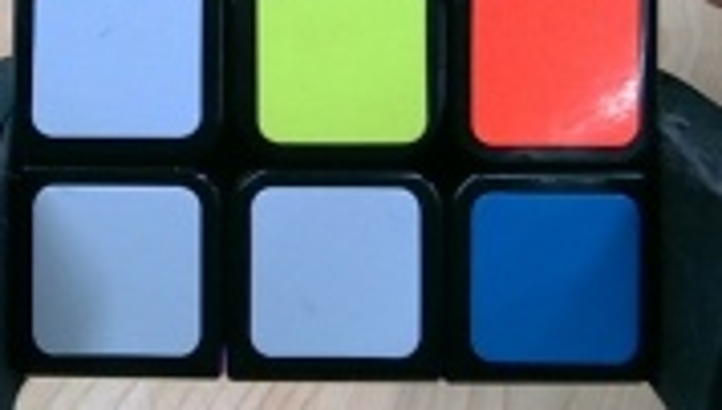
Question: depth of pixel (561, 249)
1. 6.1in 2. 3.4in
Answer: 2

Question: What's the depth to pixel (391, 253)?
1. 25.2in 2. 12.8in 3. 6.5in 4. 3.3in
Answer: 4

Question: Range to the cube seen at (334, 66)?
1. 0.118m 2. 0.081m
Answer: 2

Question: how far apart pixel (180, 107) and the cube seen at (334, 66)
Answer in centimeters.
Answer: 1.5cm

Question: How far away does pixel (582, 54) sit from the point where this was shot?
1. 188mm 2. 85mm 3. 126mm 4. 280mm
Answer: 2

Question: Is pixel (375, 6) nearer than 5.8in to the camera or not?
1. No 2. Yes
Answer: 2

